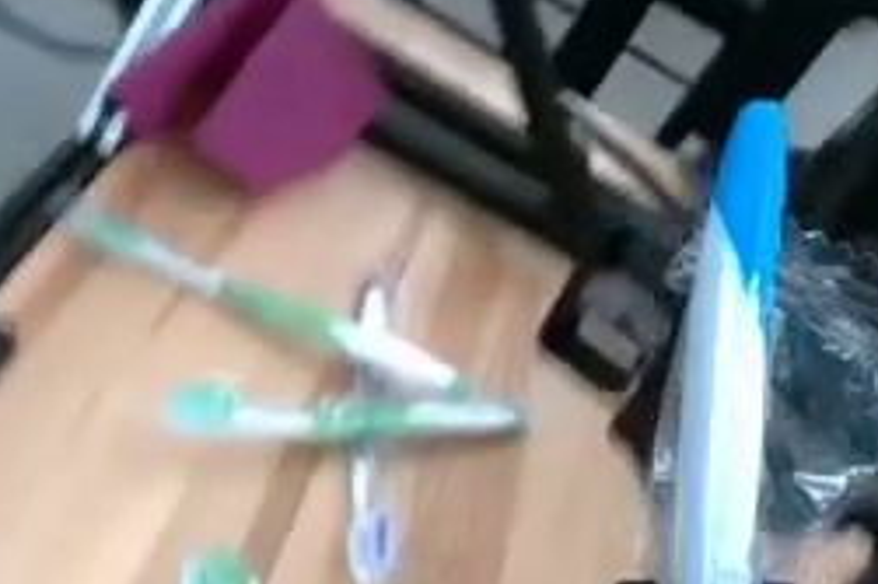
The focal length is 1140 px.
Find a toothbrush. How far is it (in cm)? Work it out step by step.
Position in the image: (103, 229)
Opposite edges: (72, 220), (467, 390)
Size in pixels = sqrt((467 - 72)**2 + (390 - 220)**2) = 430 px
Actual size ~ 18.5 cm
Distance from the camera = focal length * actual size / size in pixels = 1140 * 18.5 / 430 = 49.0 cm
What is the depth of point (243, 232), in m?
0.54
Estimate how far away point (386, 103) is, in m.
0.64
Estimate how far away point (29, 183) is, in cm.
48.9
